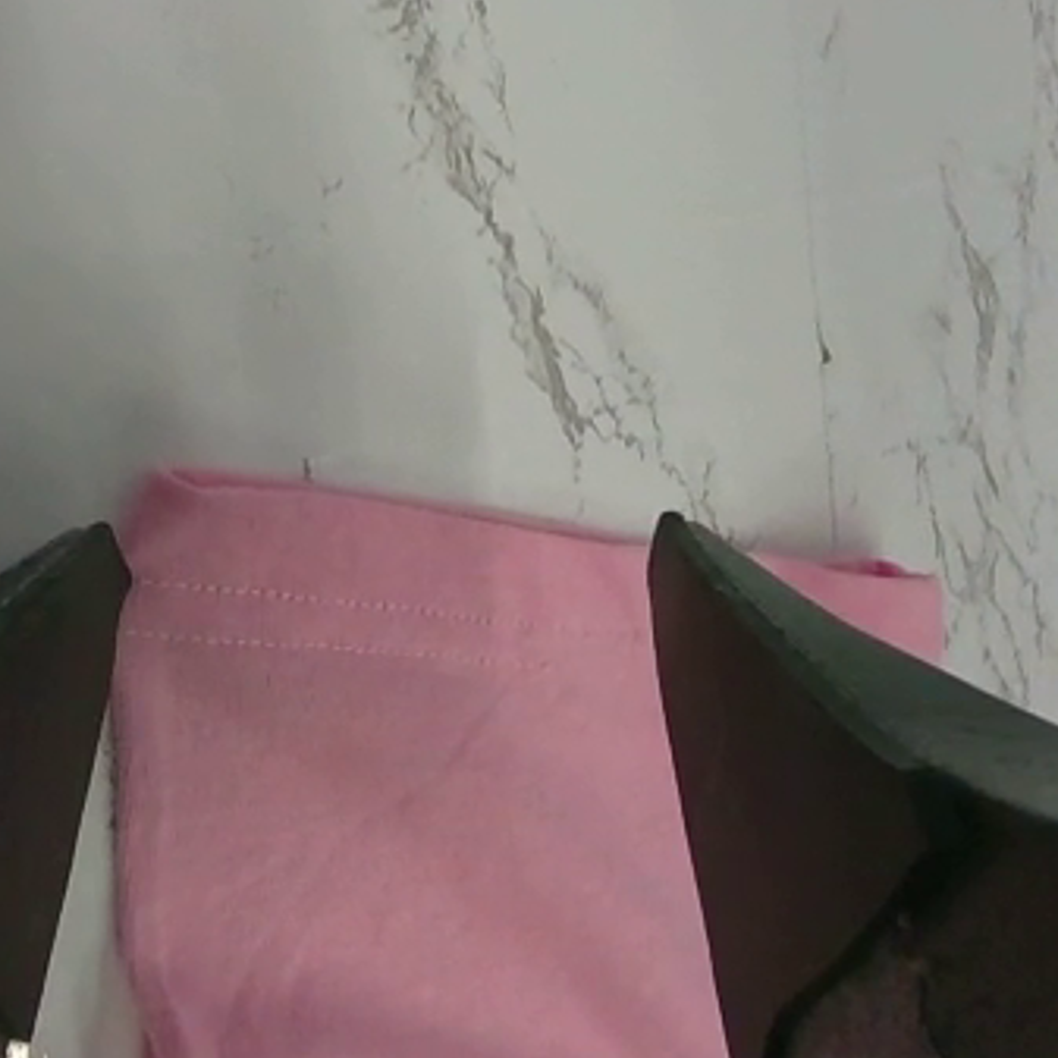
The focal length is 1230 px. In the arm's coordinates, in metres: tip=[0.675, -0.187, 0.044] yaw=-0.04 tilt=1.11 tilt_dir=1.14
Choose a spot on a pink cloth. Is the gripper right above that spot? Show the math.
Pink cloth: at (409, 902)
Spot straight below the gripper: (266, 554)
Error right in the picture ≈ 0.027 m
Error up in the picture ≈ -0.053 m
Picture right, in the arm's axes = (cos(yaw), sin(yaw)) = (cos(-0.04), sin(-0.04)) = (0.999, -0.040)
Picture up, in the arm's axes = (-sin(yaw), cos(yaw)) = (0.040, 0.999)
Move = error right × picture right + error up × picture up = 0.027 × (0.999, -0.040) + (-0.053) × (0.040, 0.999) = (0.025, -0.054) m
Target = tip + move = (0.675, -0.187) + (0.025, -0.054) = (0.700, -0.241) m
Distance to move = √(0.025² + (-0.054)²) = 0.060 m
Lined up (within 0.02 m)? 0.060 ≥ 0.02, so no
